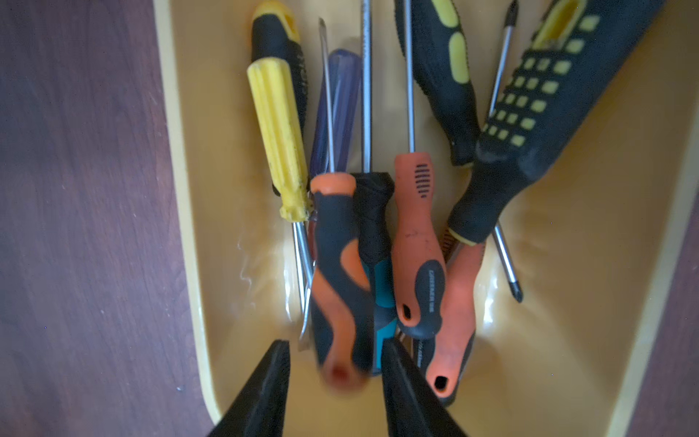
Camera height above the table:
152 mm.
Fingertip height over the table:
70 mm.
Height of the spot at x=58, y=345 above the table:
0 mm.
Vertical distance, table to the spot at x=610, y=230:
55 mm.
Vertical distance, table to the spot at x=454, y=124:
28 mm.
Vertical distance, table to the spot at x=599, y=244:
53 mm.
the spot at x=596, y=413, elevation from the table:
66 mm.
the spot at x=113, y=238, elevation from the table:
0 mm.
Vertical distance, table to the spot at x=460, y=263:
30 mm.
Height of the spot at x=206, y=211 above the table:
61 mm.
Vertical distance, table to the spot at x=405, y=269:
44 mm.
